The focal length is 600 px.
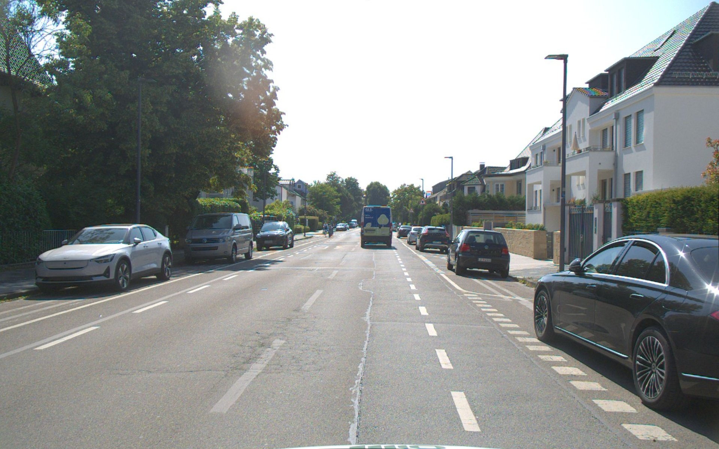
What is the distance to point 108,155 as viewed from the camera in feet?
95.1

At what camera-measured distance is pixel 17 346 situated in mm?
7481

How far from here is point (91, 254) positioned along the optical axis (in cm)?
1309

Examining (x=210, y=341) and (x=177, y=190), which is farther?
(x=177, y=190)

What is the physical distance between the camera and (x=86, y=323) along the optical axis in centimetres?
913

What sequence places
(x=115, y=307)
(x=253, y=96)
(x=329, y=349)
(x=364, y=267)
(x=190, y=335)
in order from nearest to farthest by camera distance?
(x=329, y=349) → (x=190, y=335) → (x=115, y=307) → (x=364, y=267) → (x=253, y=96)

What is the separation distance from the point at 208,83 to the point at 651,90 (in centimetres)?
2111

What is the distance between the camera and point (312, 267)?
2039 cm

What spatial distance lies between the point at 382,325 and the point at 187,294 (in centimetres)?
554

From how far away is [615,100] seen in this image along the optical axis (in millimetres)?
35629

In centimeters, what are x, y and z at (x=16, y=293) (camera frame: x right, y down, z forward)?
(-739, 146, 1281)

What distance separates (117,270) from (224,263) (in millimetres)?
9474

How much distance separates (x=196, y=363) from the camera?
21.2ft

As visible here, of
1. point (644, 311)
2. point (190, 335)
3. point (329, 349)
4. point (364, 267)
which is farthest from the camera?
point (364, 267)

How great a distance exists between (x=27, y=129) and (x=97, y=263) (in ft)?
25.2

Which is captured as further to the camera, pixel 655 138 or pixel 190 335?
pixel 655 138

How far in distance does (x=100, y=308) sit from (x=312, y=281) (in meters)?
5.86

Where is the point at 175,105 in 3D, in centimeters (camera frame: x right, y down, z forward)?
(-841, -487, 2675)

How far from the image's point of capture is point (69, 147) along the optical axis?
80.1 feet

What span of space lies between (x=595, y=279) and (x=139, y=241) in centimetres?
1112

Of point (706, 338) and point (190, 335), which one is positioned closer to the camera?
point (706, 338)

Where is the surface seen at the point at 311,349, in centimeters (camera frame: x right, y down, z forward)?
(-66, 151, 744)

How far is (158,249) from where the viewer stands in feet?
52.2
